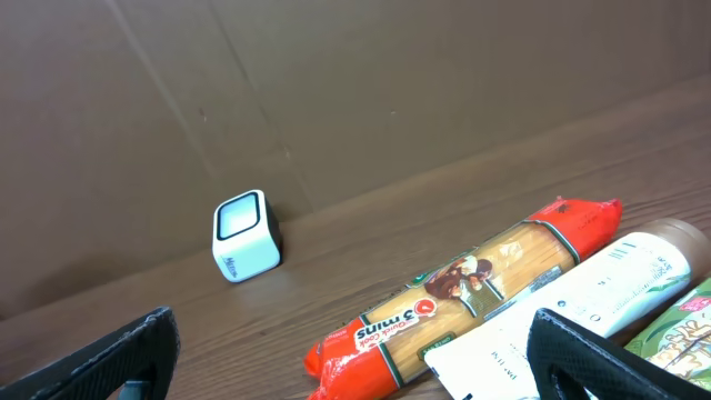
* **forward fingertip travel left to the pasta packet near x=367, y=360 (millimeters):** 129
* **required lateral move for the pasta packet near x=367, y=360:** right
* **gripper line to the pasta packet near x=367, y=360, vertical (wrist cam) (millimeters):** down: 158
